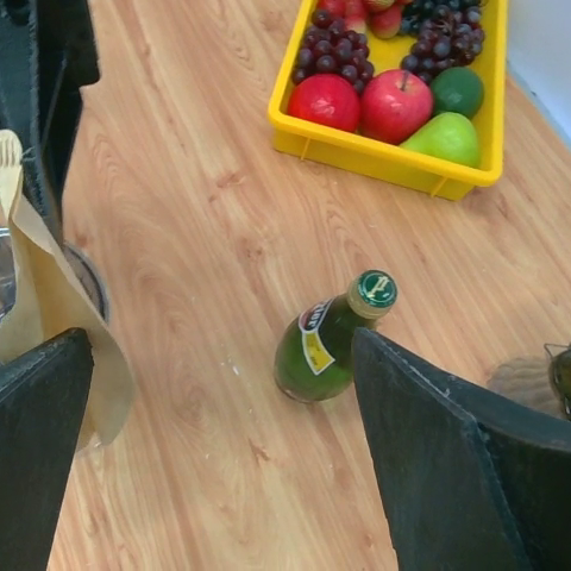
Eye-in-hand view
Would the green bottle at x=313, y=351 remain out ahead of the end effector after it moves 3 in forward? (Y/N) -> Y
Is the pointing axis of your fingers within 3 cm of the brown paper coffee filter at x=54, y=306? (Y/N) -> N
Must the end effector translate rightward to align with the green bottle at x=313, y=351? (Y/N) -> Y
